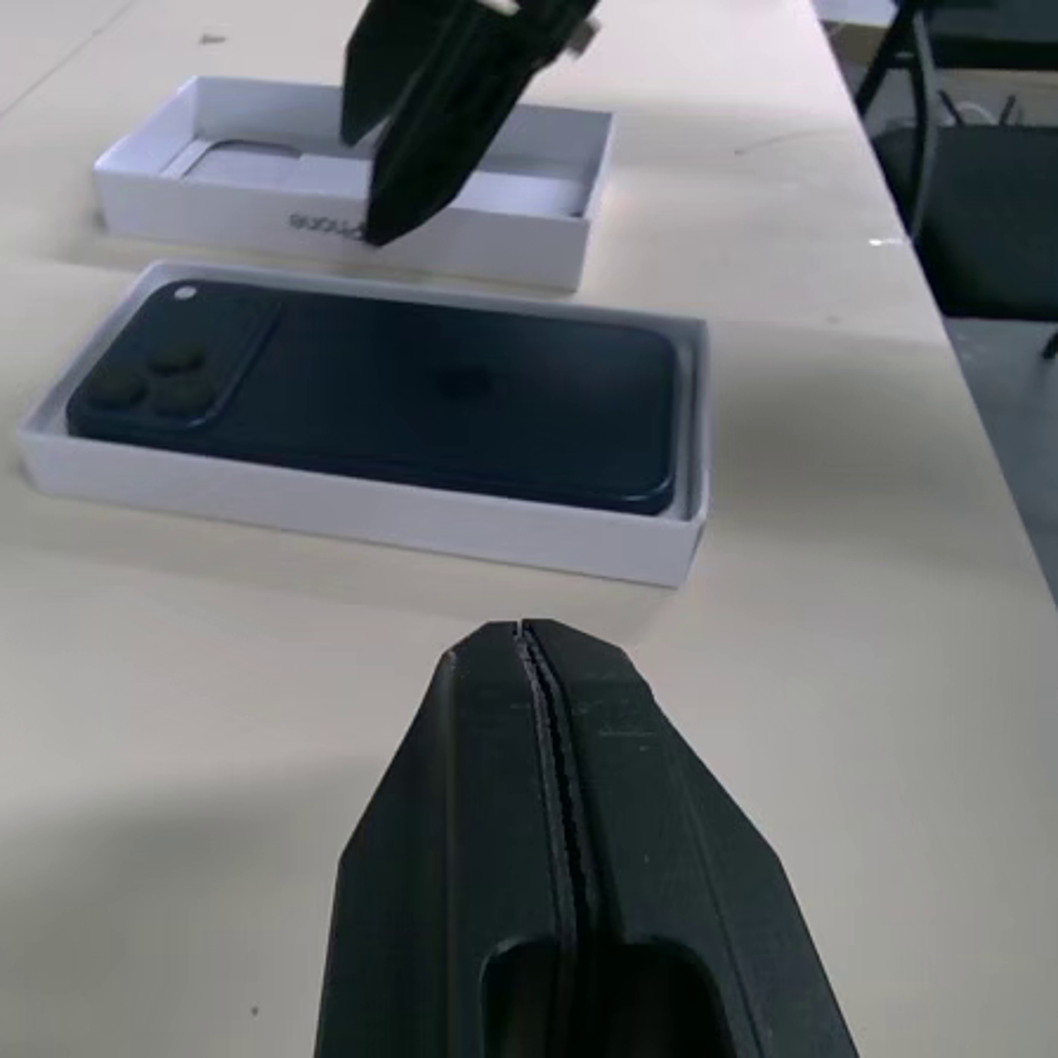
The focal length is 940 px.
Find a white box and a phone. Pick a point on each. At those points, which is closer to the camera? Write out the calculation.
White box: at (612, 544), depth ≈ 20.8 cm
Phone: at (497, 402), depth ≈ 23.1 cm
Comparison: 20.8 < 23.1
Answer: white box
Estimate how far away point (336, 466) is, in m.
0.213
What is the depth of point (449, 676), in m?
0.080
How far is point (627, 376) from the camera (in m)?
0.241
